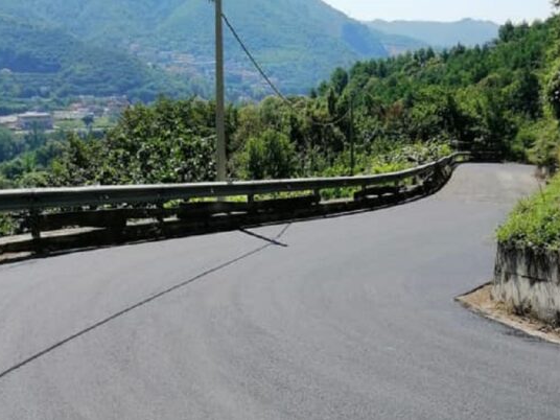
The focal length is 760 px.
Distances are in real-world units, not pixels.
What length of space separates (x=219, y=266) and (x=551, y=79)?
24.6 meters

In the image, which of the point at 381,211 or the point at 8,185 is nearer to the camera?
the point at 381,211

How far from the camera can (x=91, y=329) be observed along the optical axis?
23.3ft

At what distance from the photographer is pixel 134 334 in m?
6.96

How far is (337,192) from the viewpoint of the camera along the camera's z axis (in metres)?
31.7

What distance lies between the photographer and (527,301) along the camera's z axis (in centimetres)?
813

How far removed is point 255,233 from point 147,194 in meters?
2.29

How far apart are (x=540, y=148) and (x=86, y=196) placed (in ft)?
104

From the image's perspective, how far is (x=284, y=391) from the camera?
220 inches

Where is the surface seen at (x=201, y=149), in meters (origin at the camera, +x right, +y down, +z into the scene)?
(-4.28, -3.26, 40.85)

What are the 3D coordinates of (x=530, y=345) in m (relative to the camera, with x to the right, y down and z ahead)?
(2.33, 1.26, 7.10)

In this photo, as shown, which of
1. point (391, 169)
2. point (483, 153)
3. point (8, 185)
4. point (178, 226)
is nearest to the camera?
point (178, 226)

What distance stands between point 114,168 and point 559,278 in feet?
114

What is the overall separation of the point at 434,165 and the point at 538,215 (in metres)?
25.0

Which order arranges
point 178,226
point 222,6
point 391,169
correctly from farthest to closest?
point 391,169
point 222,6
point 178,226

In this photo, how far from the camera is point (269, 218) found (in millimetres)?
17764

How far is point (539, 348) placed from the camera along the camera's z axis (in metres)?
7.00

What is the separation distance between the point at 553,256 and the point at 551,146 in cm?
3095

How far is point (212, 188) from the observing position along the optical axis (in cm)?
1677

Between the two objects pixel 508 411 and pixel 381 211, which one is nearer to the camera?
pixel 508 411

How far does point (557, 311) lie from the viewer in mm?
7611

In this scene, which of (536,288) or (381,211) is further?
(381,211)

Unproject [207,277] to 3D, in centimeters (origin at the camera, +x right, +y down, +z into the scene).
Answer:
(-96, 89, 1000)
